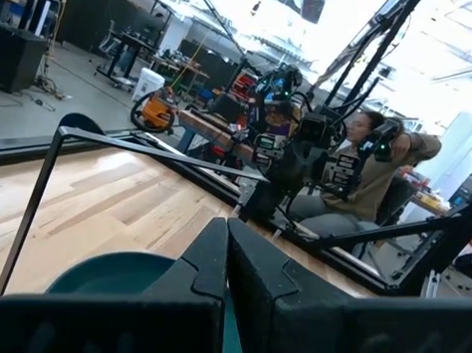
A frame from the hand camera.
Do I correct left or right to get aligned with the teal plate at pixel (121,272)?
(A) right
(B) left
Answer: B
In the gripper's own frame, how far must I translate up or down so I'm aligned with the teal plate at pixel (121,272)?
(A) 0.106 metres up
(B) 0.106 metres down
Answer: B
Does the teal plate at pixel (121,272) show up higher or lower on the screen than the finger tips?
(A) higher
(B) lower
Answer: B
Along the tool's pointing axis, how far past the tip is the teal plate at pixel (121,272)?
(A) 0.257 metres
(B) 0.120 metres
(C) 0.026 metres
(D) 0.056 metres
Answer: B
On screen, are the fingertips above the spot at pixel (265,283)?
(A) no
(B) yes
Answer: B
